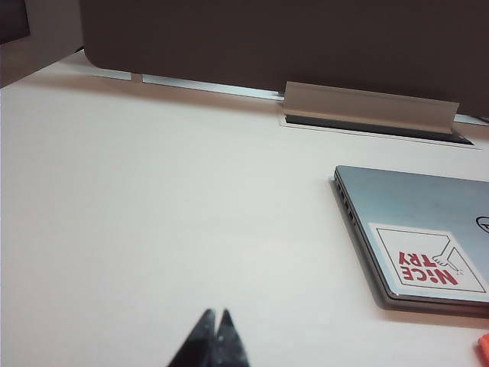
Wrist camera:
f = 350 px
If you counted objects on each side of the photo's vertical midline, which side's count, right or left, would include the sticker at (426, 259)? right
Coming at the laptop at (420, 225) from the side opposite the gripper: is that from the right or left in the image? right
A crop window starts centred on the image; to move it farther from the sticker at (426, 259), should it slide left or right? left
